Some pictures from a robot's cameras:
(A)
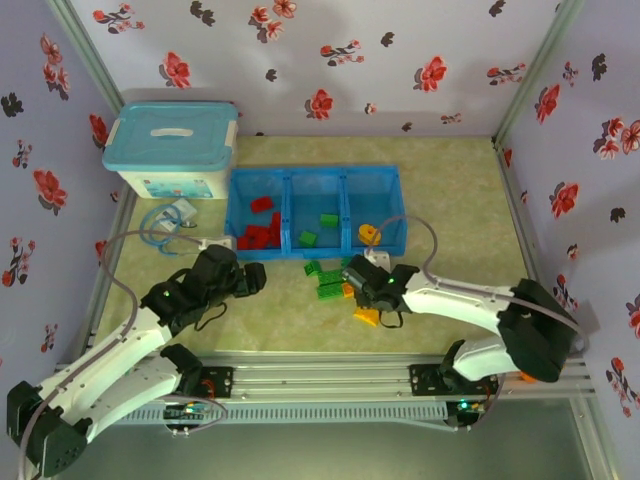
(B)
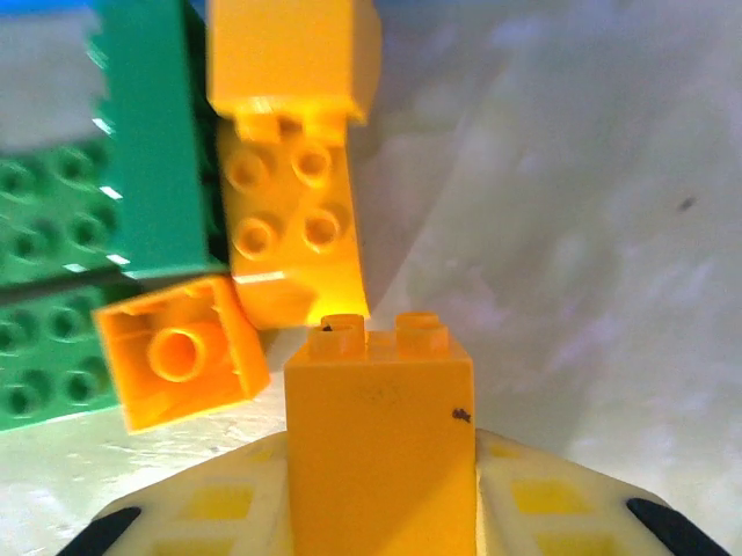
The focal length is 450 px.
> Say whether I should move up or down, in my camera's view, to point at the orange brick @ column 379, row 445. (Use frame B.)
To line up on the orange brick @ column 379, row 445, the camera view shows the gripper should go up.
